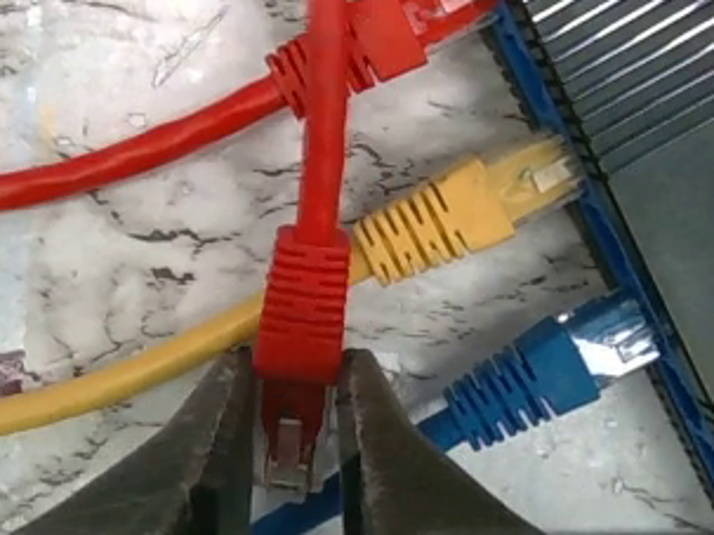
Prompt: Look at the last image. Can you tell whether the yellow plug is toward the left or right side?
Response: Right.

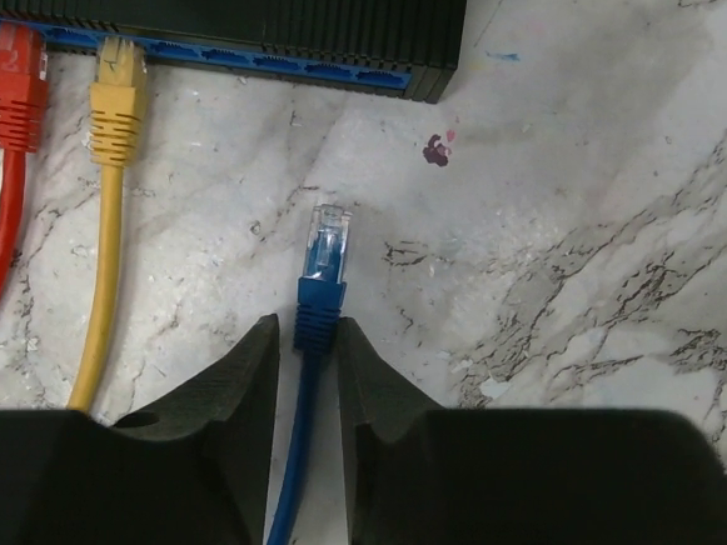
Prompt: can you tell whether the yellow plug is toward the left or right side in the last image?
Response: Left.

